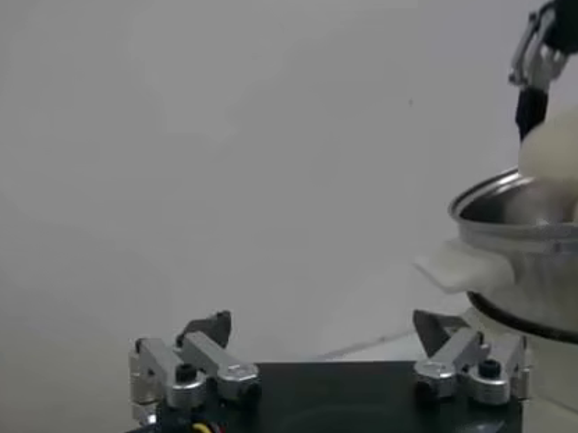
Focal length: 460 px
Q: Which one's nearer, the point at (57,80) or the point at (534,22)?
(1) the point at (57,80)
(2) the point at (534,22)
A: 2
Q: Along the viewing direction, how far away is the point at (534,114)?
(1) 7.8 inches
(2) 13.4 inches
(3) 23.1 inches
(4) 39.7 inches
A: 2
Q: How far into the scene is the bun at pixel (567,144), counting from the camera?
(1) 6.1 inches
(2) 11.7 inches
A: 2
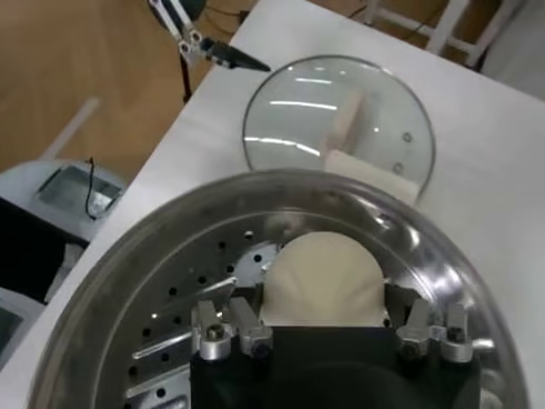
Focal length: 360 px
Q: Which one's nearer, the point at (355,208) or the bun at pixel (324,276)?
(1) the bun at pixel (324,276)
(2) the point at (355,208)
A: 1
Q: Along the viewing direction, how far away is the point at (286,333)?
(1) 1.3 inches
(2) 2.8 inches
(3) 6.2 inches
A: 3
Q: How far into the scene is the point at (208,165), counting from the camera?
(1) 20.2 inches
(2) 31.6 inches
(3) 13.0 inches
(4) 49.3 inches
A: 1
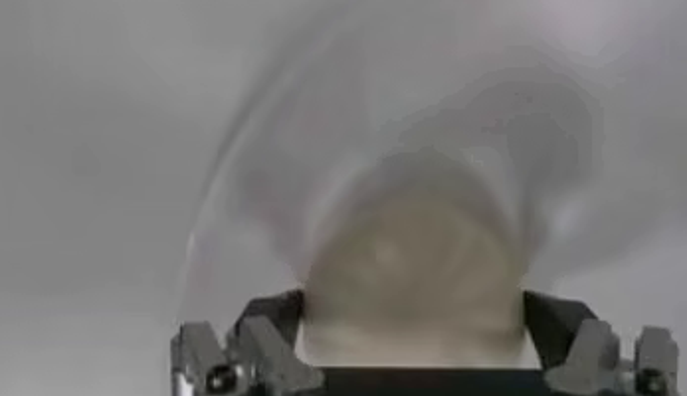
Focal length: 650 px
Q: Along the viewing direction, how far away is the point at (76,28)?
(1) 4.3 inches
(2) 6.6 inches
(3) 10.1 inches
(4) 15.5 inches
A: 3
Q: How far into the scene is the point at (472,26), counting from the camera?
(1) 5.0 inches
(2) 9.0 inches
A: 2
